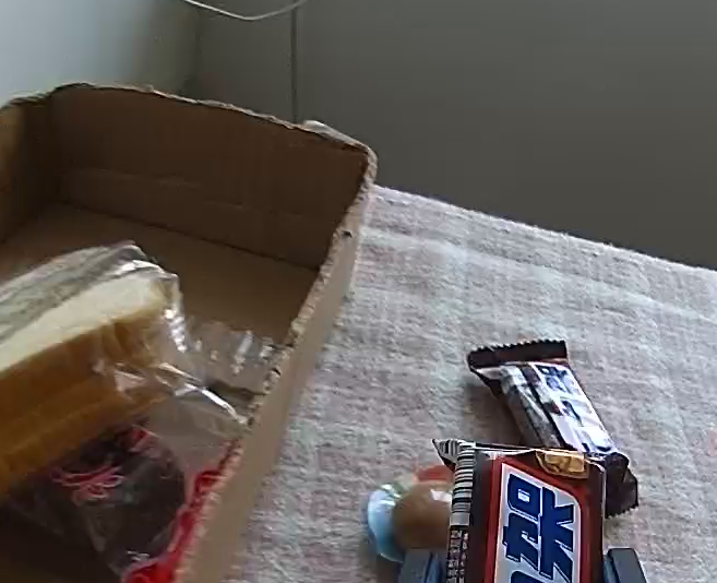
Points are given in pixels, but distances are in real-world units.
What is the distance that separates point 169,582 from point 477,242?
227 mm

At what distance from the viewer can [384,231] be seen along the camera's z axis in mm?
321

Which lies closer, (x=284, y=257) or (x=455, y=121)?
(x=284, y=257)

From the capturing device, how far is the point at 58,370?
15.9 cm

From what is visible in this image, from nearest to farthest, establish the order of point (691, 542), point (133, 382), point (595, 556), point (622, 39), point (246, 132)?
point (595, 556) → point (133, 382) → point (691, 542) → point (246, 132) → point (622, 39)

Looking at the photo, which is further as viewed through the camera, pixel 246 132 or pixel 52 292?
pixel 246 132

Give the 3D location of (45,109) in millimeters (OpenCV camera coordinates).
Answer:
(-145, -85, 274)

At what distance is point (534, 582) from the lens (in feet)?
0.326

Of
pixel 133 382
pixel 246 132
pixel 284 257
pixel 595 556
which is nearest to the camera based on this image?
pixel 595 556

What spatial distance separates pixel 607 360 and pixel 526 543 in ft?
0.623

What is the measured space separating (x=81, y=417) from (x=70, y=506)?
23 millimetres

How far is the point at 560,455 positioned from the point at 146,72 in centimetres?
59.2

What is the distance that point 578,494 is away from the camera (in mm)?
112

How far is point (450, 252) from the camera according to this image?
31.6 centimetres

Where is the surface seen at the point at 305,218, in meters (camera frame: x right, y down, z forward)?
(-0.023, -0.030, 0.276)

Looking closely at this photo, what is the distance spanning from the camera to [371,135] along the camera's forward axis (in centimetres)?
74.8

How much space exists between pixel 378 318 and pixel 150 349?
4.86 inches

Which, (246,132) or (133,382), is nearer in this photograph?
(133,382)

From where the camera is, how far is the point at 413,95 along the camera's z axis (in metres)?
0.712

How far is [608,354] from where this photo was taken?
279 millimetres

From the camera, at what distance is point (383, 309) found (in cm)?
28.1

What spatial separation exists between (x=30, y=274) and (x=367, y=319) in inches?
5.29

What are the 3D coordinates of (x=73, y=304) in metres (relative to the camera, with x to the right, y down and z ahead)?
(-0.077, 0.001, 0.170)
